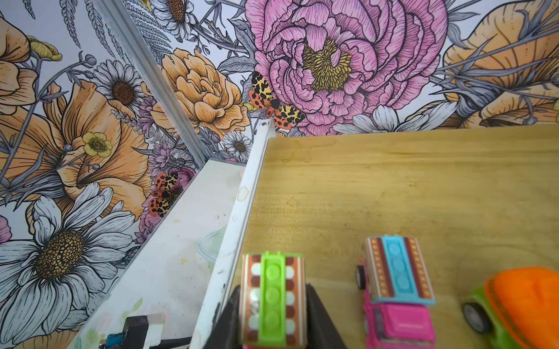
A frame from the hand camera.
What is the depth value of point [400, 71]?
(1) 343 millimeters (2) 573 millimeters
(1)
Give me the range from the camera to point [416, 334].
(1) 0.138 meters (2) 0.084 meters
(2)
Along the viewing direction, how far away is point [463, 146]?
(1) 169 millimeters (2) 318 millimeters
(1)
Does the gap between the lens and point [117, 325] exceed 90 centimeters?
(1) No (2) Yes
(1)
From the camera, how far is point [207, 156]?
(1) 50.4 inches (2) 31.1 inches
(2)
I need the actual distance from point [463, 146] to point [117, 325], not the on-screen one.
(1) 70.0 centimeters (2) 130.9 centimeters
(1)
